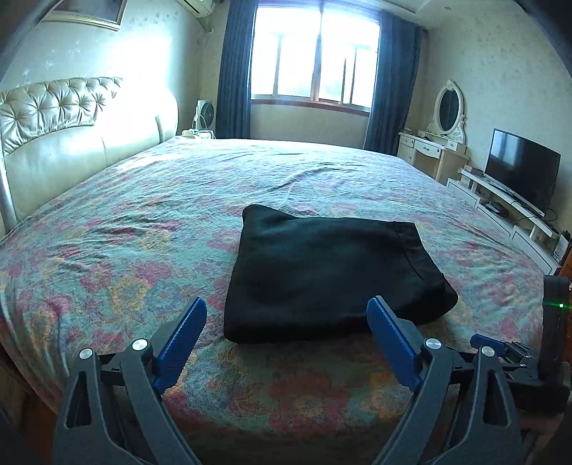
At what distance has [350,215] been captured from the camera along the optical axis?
1.781ft

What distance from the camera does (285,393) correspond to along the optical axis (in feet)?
0.564

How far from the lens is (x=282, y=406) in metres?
0.161

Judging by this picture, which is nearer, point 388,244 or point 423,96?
point 388,244

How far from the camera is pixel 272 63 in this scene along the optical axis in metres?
2.725

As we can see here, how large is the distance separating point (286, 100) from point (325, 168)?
2.784 meters

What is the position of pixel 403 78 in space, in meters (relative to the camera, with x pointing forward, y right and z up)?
(2.460, 1.934, 2.601)

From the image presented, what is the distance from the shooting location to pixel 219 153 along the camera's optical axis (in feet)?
3.545

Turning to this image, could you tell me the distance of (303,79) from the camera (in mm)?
2884

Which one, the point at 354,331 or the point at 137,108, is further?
the point at 137,108

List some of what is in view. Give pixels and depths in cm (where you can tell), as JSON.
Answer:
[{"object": "floral bedspread", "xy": [125, 250], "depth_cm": 33.8}, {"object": "padded cream headboard", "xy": [71, 143]}, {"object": "low stand", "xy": [505, 195]}]

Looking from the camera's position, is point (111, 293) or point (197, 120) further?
point (197, 120)

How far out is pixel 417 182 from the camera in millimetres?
1002

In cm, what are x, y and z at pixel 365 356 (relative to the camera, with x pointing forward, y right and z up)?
(20.7, 9.0, -13.1)

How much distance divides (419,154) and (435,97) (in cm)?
120.4

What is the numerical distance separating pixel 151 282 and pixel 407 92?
402.7 cm

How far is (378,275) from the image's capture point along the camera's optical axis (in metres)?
0.265
